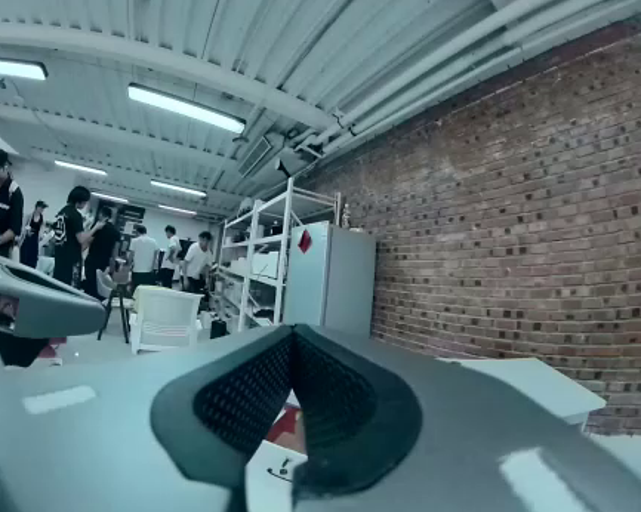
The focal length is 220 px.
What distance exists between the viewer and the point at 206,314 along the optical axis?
3.147 metres

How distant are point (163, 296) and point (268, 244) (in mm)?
1438

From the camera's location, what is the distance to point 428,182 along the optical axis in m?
1.500

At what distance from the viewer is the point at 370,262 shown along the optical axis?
1764 millimetres

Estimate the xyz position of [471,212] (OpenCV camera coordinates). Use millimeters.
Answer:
(946, -239, 1255)

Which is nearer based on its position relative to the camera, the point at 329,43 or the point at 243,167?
the point at 329,43

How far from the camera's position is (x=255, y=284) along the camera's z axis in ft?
9.240

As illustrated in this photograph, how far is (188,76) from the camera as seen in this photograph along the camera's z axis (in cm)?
128.6

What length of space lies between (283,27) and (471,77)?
1362 mm

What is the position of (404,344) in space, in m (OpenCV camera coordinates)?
(0.610, 0.644, 1.578)

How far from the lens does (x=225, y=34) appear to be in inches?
42.53

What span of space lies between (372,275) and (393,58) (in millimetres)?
1768

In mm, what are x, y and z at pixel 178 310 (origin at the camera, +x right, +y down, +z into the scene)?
(-1013, 427, 1435)

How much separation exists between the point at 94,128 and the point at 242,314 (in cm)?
356.3

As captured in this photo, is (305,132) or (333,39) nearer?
(333,39)

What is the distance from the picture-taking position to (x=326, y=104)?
6.393 ft

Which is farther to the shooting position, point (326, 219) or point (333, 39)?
point (326, 219)

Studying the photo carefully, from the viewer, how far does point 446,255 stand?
1.387 metres

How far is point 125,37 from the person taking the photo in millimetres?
848

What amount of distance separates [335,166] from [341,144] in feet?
1.368

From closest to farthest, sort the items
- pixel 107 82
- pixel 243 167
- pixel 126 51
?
1. pixel 126 51
2. pixel 107 82
3. pixel 243 167

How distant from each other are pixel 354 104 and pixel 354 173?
726 millimetres

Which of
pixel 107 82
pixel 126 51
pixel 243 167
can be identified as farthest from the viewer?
pixel 243 167
